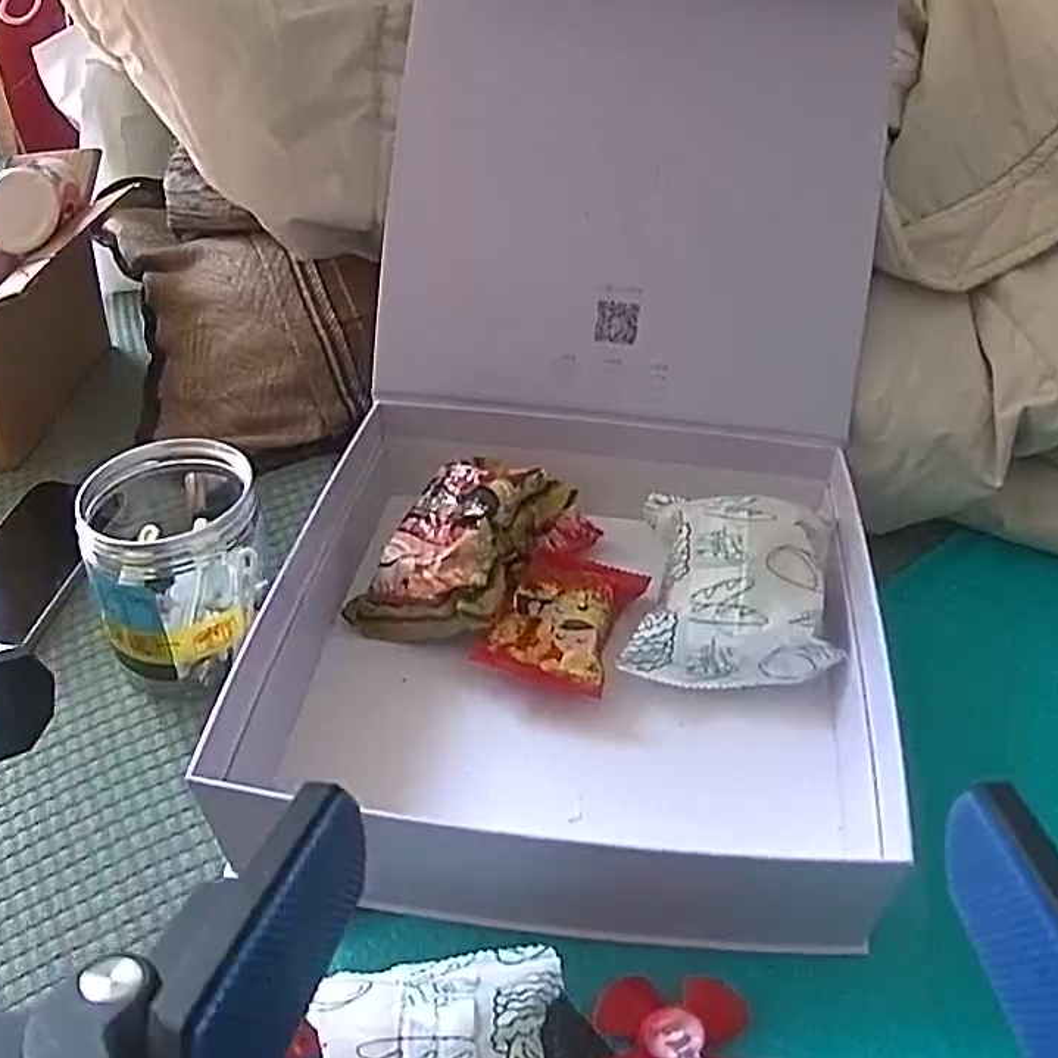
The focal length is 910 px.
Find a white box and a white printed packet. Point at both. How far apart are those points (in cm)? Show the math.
White box: at (649, 83), depth: about 36.7 cm
White printed packet: at (739, 608), depth: about 34.5 cm
Gap in the image plane: about 23.3 cm
Depth gap = 36.7 - 34.5 = 2.2 cm
Distance = sqrt(gap in the image plane^2 + depth gap^2) = sqrt(23.3^2 + 2.2^2) = 23.4 cm
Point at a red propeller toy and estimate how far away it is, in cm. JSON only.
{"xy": [665, 1039], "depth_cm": 23.4}
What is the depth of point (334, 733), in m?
0.33
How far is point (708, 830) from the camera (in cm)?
31.5
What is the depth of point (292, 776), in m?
0.31
